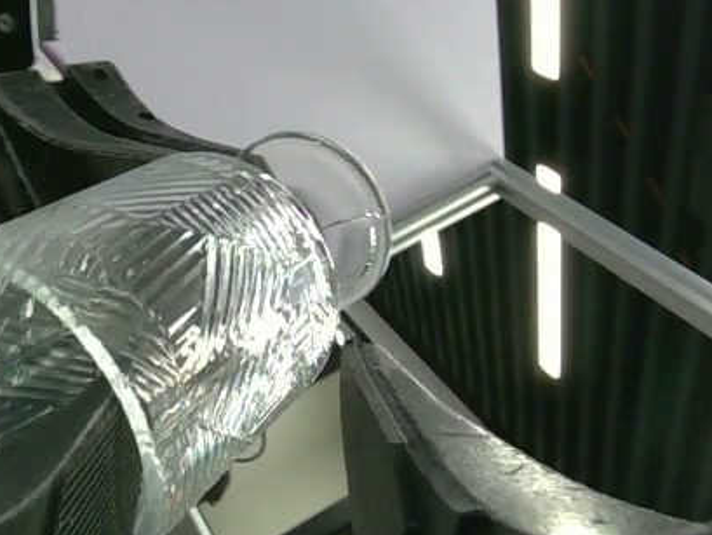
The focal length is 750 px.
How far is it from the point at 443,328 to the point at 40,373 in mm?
3979

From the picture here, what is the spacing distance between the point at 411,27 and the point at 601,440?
9.964 ft

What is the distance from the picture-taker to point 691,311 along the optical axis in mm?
741

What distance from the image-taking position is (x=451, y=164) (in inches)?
36.24

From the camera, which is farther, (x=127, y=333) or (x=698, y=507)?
(x=127, y=333)

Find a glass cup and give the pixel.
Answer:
[147,297]

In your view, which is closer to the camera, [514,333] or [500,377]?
[514,333]

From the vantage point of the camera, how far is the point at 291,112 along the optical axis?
760 millimetres

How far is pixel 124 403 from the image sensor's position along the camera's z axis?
4.12 inches

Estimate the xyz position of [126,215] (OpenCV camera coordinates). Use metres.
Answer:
(-0.047, -0.011, 0.148)

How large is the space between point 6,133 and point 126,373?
0.612ft

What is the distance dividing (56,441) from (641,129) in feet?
8.048

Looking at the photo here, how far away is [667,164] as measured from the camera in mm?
2321

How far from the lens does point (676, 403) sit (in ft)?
9.553

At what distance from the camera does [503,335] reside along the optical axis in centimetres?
372.0

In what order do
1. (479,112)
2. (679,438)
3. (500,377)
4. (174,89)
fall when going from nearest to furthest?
(174,89) < (479,112) < (679,438) < (500,377)

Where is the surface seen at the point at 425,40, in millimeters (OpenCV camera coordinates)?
(70, -237, 802)

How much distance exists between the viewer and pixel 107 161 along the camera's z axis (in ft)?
0.802
